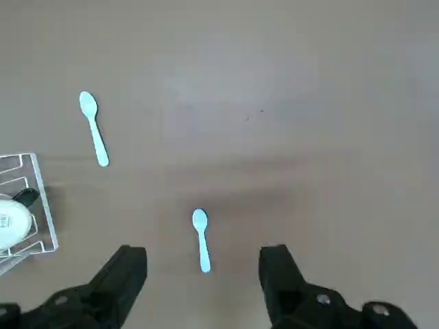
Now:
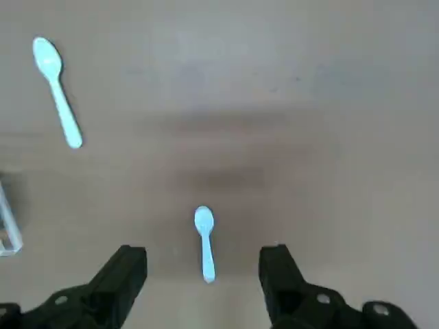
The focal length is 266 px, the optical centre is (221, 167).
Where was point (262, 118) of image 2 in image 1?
[239, 141]
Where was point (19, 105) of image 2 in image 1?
[66, 137]
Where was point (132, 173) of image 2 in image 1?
[145, 184]
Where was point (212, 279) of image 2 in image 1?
[208, 270]
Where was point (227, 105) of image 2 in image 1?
[213, 132]
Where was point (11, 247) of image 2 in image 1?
[50, 247]
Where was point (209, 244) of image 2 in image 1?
[205, 240]
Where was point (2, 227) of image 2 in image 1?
[45, 230]
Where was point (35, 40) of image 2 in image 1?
[81, 93]
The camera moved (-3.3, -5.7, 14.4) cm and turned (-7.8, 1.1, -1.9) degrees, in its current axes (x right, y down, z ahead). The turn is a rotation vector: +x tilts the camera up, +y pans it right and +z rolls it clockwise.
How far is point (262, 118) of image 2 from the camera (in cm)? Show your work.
Match in image 1: (239, 141)
Lens distortion: small
With the camera's turn undone = (239, 141) rotated by (7.8, -1.1, 1.9) degrees = (236, 104)
Parallax in x = 236 − 262 = -26 px
Pixels from centre = 236 − 221 = 15 px
Depth = (focal length × move right − pixels from centre × move ahead) ÷ parallax = (266 × (-3.3) − 15 × 14.4) ÷ (-26) = (-877.8 − 216) ÷ (-26) = -1093.8 ÷ (-26) = 42.1 cm
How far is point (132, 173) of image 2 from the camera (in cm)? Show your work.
Match in image 1: (145, 184)
Lens distortion: small
With the camera's turn undone = (145, 184) rotated by (7.8, -1.1, 1.9) degrees = (139, 145)
Parallax in y = 145 − 173 = -28 px
Pixels from centre = 145 − 167 = -22 px
Depth = (focal length × move down − pixels from centre × move ahead) ÷ parallax = (266 × (-5.7) − (-22) × 14.4) ÷ (-28) = (-1516.2 − (-316.8)) ÷ (-28) = -1199.4 ÷ (-28) = 42.8 cm
